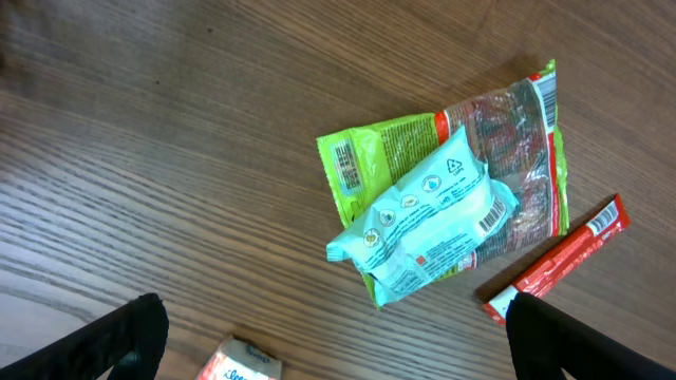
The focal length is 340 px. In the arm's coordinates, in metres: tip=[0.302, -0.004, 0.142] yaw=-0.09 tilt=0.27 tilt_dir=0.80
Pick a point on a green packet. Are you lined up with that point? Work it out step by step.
Green packet: at (370, 153)
Going straight down, the gripper lands at: (300, 184)
Offset right in the picture ~ 0.047 m
Offset up in the picture ~ 0.023 m
Picture right, in the arm's axes = (cos(yaw), sin(yaw)) = (cos(-0.09), sin(-0.09)) = (0.996, -0.090)
Picture up, in the arm's axes = (-sin(yaw), cos(yaw)) = (0.090, 0.996)
Move = offset right * picture right + offset up * picture up = 0.047 * (0.996, -0.090) + 0.023 * (0.090, 0.996) = (0.049, 0.019) m
Goal = tip + move = (0.302, -0.004) + (0.049, 0.019) = (0.351, 0.015) m
Distance to move = sqrt(0.049**2 + 0.019**2) = 0.053 m
Lined up (within 0.02 m)? 0.053 >= 0.02, so no
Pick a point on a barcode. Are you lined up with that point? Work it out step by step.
Barcode: at (599, 223)
Going straight down, the gripper lands at: (300, 184)
Offset right in the picture ~ 0.256 m
Offset up in the picture ~ -0.040 m
Picture right, in the arm's axes = (cos(yaw), sin(yaw)) = (cos(-0.09), sin(-0.09)) = (0.996, -0.090)
Picture up, in the arm's axes = (-sin(yaw), cos(yaw)) = (0.090, 0.996)
Move = offset right * picture right + offset up * picture up = 0.256 * (0.996, -0.090) + (-0.040) * (0.090, 0.996) = (0.251, -0.063) m
Goal = tip + move = (0.302, -0.004) + (0.251, -0.063) = (0.553, -0.067) m
Distance to move = sqrt(0.251**2 + (-0.063)**2) = 0.259 m
Lined up (within 0.02 m)? 0.259 >= 0.02, so no
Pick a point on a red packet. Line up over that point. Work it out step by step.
Red packet: at (536, 281)
Going straight down, the gripper lands at: (300, 184)
Offset right in the picture ~ 0.198 m
Offset up in the picture ~ -0.088 m
Picture right, in the arm's axes = (cos(yaw), sin(yaw)) = (cos(-0.09), sin(-0.09)) = (0.996, -0.090)
Picture up, in the arm's axes = (-sin(yaw), cos(yaw)) = (0.090, 0.996)
Move = offset right * picture right + offset up * picture up = 0.198 * (0.996, -0.090) + (-0.088) * (0.090, 0.996) = (0.189, -0.105) m
Goal = tip + move = (0.302, -0.004) + (0.189, -0.105) = (0.491, -0.109) m
Distance to move = sqrt(0.189**2 + (-0.105)**2) = 0.216 m
Lined up before moving (within 0.02 m)? 0.216 >= 0.02, so no
